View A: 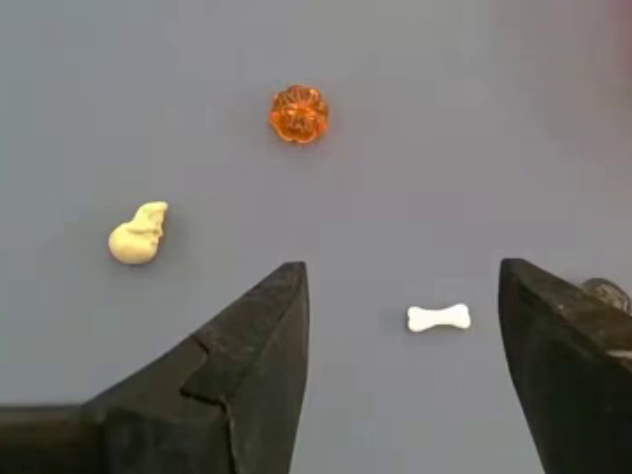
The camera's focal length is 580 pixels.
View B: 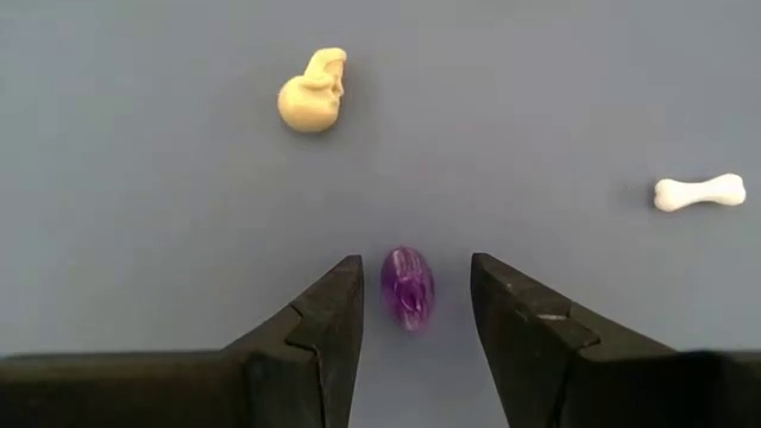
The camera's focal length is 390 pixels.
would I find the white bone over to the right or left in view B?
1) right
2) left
1
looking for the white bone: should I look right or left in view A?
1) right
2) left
1
